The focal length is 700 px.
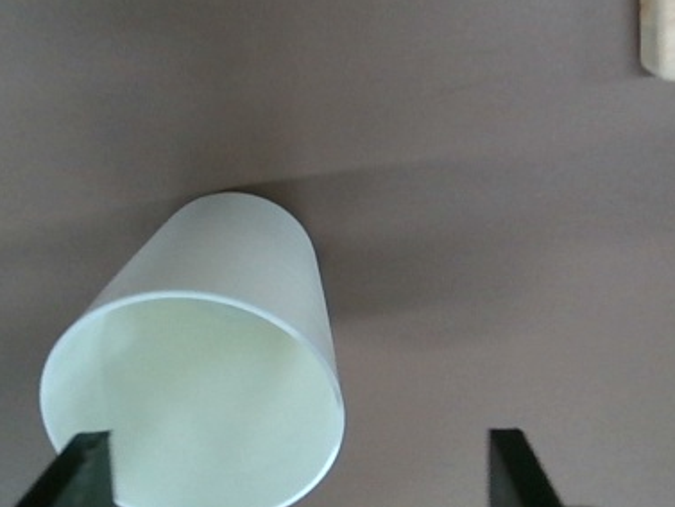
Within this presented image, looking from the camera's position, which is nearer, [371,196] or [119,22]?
[119,22]

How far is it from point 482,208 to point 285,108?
0.076 m

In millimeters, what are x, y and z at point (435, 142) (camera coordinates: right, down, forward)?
(33, -37, 228)

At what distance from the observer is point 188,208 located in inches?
8.95

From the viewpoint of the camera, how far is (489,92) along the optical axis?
220mm

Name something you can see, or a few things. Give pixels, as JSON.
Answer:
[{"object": "board-side cup", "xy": [215, 352]}]

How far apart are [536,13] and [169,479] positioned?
0.584 ft

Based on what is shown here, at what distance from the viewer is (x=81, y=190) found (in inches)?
9.32

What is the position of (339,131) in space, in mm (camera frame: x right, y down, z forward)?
(1, -40, 226)

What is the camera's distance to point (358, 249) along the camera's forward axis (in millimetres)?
247

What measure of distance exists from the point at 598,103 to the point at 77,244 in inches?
7.26

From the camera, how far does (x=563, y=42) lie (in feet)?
0.695

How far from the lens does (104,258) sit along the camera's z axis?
24.9 centimetres

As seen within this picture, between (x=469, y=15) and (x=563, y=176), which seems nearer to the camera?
(x=469, y=15)

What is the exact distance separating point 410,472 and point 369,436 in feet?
0.085

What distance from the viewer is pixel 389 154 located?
0.230m

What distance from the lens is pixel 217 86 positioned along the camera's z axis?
219 mm

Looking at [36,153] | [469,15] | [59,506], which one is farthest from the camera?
[36,153]
